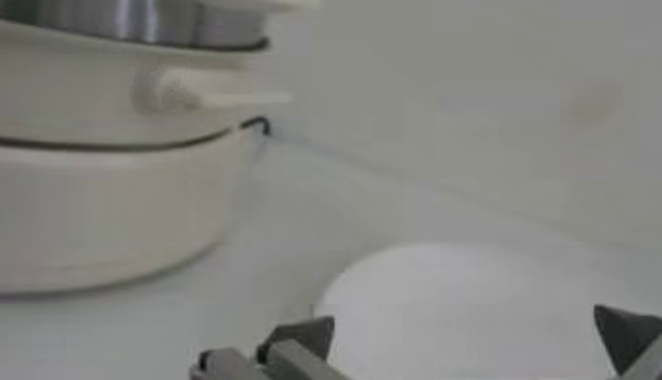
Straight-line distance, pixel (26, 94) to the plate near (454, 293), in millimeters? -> It's about 297mm.
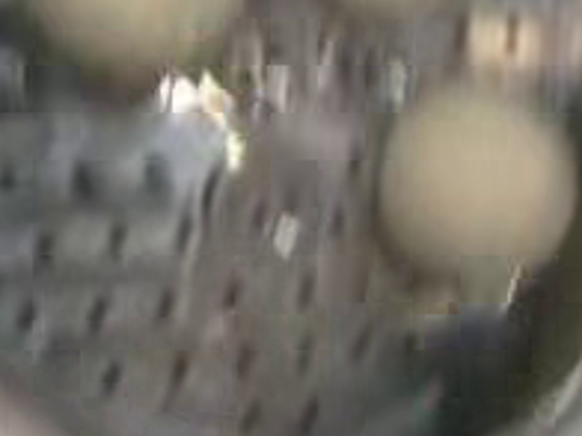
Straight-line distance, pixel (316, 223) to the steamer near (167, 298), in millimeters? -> It's about 63mm.
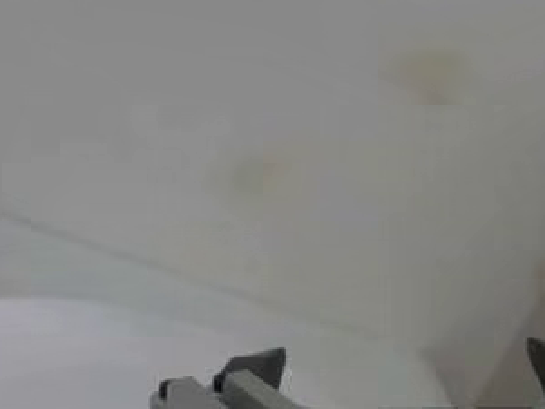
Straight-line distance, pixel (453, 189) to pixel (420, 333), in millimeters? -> It's about 186mm.
